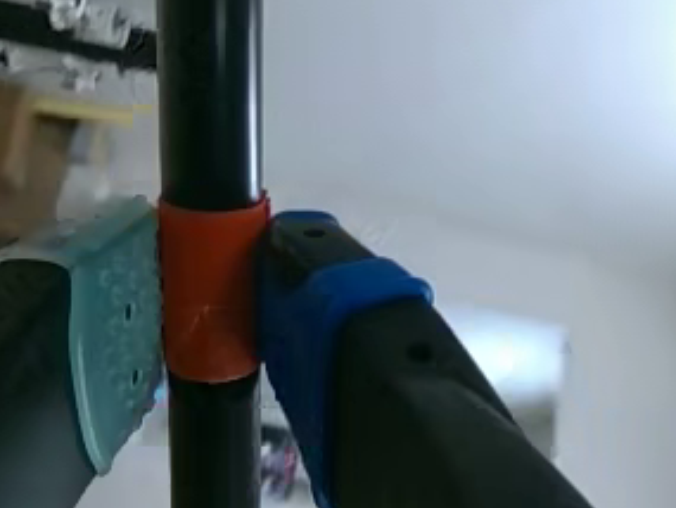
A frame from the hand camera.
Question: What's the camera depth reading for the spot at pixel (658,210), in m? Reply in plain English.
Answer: About 2.22 meters from the camera.

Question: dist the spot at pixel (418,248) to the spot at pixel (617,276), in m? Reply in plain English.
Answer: About 0.55 meters.

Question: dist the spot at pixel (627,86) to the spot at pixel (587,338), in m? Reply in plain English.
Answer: It's about 0.91 meters.

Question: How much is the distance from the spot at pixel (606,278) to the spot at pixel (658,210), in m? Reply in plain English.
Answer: Looks like 0.38 meters.

